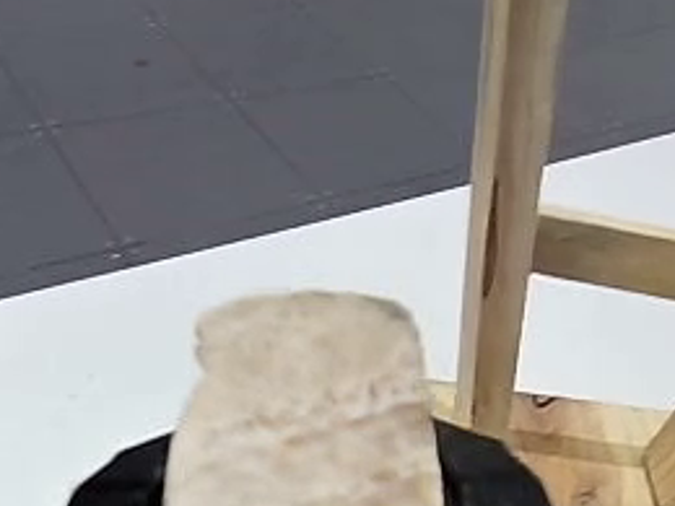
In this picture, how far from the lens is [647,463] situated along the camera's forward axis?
0.350 m

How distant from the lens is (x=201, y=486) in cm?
6.5

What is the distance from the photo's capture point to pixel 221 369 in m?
0.075

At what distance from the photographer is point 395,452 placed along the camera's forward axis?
0.067 meters

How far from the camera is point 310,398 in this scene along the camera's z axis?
2.82 inches

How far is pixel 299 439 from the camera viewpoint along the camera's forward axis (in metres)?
0.068

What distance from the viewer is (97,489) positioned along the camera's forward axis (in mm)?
69
